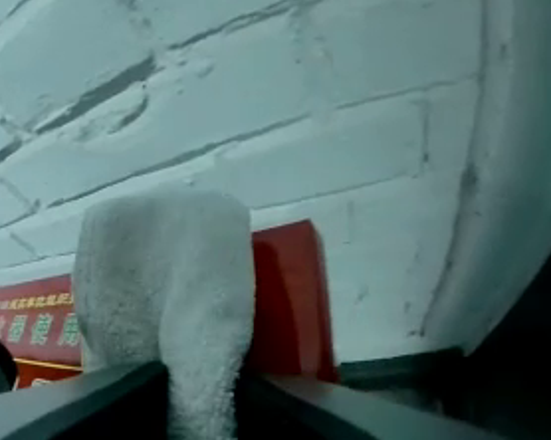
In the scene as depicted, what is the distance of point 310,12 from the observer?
0.408ft

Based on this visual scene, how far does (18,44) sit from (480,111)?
26.5 cm

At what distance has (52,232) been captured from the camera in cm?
23.8

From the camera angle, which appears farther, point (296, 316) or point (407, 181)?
point (407, 181)

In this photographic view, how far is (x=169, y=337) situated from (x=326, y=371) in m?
0.059

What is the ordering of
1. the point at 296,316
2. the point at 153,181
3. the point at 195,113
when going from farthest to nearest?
1. the point at 153,181
2. the point at 195,113
3. the point at 296,316

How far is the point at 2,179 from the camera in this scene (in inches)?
7.18

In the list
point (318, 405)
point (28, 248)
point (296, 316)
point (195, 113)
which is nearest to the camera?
point (318, 405)

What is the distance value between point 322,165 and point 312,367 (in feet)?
0.418

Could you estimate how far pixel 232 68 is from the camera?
143mm

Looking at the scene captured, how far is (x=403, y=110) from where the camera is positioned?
167 mm

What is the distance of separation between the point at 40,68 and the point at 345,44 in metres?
0.163

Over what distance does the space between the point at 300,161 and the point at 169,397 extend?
0.153 m

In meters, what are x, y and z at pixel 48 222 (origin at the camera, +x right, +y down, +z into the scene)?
(-0.206, 0.002, 0.226)

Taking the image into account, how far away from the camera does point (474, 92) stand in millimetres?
156

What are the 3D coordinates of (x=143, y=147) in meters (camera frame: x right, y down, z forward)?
(-0.082, -0.047, 0.175)

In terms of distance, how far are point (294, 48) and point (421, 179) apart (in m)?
0.128

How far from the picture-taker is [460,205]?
0.227m

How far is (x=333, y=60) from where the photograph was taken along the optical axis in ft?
0.470

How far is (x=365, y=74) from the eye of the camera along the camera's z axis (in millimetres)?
149

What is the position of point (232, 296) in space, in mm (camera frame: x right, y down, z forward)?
(-14, 26, 102)

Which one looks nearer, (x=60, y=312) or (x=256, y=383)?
(x=256, y=383)

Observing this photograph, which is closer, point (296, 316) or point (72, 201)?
point (296, 316)
